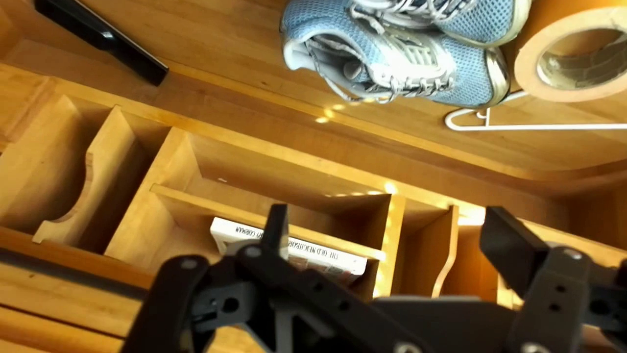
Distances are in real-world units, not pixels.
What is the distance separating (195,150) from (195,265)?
1.268 feet

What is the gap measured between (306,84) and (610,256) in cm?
47.7

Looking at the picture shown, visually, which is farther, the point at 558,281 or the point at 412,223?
the point at 412,223

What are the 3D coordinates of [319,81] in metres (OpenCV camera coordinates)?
(0.005, -0.144, 0.533)

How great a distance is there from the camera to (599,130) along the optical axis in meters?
0.481

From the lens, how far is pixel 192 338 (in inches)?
3.53

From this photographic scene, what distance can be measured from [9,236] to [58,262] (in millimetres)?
54

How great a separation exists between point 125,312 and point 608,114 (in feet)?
1.892

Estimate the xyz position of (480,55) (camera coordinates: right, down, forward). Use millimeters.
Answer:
(171, -127, 375)

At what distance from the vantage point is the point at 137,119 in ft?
1.412

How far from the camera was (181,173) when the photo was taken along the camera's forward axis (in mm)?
454

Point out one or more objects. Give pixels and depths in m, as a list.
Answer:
- white book (325, 253): 0.401 m

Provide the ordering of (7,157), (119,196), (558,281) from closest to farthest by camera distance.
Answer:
(558,281) < (7,157) < (119,196)

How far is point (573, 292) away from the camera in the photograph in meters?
0.089

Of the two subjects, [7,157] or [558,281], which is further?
[7,157]

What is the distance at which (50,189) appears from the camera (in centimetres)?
43.6

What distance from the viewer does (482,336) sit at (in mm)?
83

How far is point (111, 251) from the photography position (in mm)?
357
